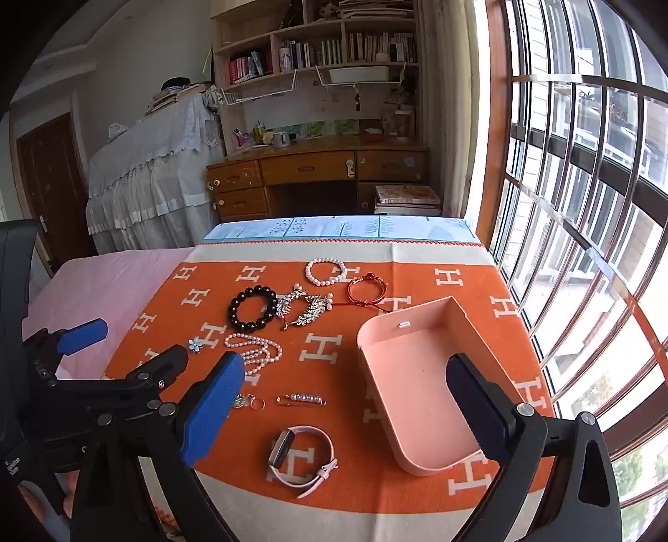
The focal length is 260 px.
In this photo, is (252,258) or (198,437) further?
(252,258)

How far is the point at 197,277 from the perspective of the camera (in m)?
0.45

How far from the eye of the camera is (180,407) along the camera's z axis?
64mm

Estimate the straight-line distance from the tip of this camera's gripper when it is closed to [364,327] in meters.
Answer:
0.14

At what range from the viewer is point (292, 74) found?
47.09 inches

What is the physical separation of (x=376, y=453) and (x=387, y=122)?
1664 millimetres

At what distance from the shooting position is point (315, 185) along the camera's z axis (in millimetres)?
1329

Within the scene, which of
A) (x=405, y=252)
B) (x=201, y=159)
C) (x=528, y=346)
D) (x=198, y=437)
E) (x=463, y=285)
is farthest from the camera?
(x=201, y=159)

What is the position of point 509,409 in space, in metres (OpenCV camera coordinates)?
(0.055, 0.042, 0.066)

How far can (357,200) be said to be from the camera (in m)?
1.24

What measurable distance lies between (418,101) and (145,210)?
73.53 inches

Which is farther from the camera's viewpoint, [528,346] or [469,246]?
[469,246]

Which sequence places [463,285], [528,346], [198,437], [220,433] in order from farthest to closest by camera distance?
[463,285]
[528,346]
[220,433]
[198,437]

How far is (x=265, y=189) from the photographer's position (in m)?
1.25

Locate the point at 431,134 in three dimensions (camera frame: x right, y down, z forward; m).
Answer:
(0.417, -0.741, 1.032)

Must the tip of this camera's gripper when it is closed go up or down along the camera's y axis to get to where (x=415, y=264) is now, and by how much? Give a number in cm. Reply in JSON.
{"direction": "up", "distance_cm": 7.6}

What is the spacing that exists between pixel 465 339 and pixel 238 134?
1792 millimetres

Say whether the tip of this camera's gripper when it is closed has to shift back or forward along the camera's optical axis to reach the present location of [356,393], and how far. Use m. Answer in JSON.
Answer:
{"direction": "forward", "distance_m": 0.127}

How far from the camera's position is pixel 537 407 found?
0.685ft

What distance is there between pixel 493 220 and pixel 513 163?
280mm

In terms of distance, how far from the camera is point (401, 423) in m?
0.23

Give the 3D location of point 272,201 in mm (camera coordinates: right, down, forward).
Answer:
(-410, -473, 1323)

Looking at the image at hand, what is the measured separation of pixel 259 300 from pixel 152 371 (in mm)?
285

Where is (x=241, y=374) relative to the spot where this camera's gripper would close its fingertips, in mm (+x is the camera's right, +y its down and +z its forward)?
(-47, 2, -28)

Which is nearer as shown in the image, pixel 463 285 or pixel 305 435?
pixel 305 435

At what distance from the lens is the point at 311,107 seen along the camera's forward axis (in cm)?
142.6

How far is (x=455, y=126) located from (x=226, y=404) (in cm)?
83.5
